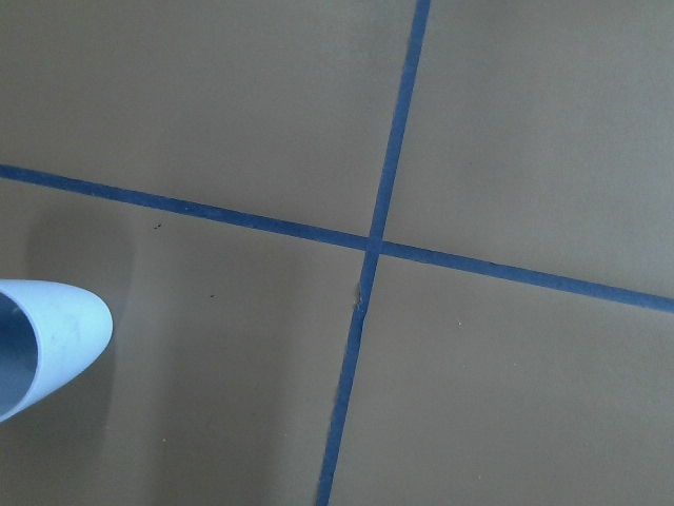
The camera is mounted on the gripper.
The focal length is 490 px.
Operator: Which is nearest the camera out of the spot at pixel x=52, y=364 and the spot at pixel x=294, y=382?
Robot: spot at pixel x=52, y=364
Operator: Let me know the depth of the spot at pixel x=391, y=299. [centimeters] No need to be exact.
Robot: 36
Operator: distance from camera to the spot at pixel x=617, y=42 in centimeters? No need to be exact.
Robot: 36
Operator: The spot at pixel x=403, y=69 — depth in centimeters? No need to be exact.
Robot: 36
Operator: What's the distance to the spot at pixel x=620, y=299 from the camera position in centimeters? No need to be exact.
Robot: 35
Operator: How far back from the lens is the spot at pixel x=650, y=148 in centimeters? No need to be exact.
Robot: 36
